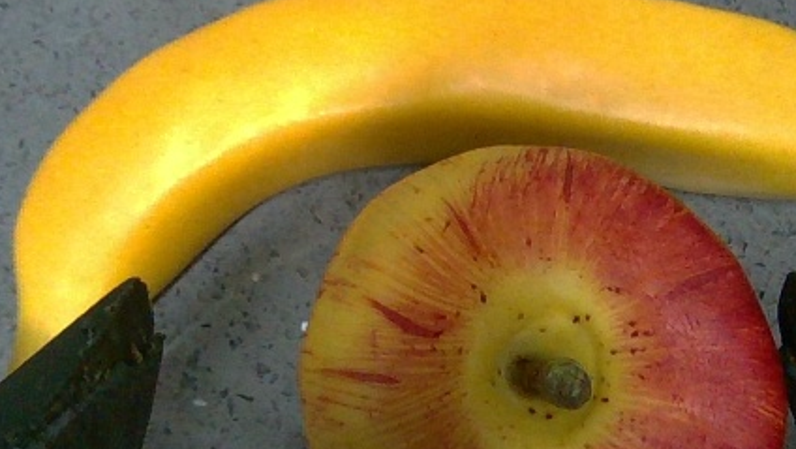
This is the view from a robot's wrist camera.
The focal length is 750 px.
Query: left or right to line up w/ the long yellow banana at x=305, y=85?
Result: left
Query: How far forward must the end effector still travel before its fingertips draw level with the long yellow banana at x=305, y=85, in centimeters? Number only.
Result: 6.0
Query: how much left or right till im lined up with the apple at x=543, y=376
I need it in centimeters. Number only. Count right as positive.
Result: +1.1
